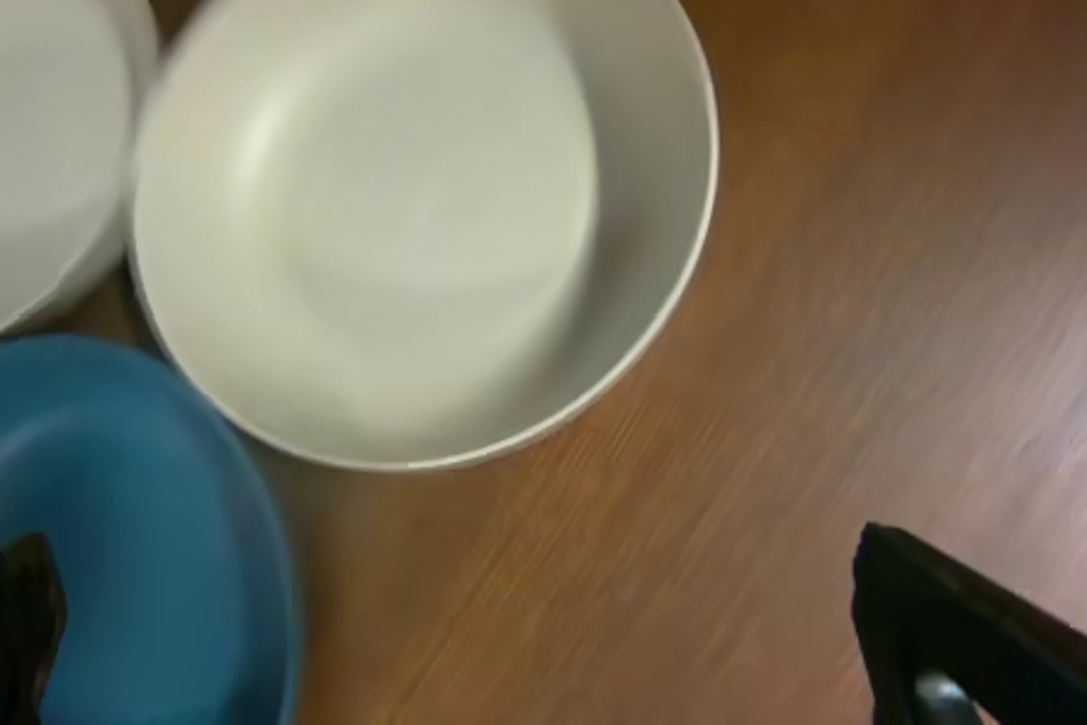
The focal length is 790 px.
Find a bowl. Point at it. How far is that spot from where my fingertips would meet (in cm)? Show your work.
Where the fingertips would meet: pixel (438, 573), depth: about 9.5 cm
Bowl: pixel (429, 130), depth: about 31.6 cm
Ahead = object depth - fingertip depth = 31.6 - 9.5 = 22.1 cm
Right of the fingertips: about -0.4 cm
Down from the fingertips: about -9.6 cm
Total distance = sqrt(ahead^2 + right^2 + down^2) = sqrt(22.1^2 + (-0.4)^2 + (-9.6)^2) = 24.1 cm
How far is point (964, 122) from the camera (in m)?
0.267
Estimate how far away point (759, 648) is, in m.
0.246
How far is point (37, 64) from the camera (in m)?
0.380
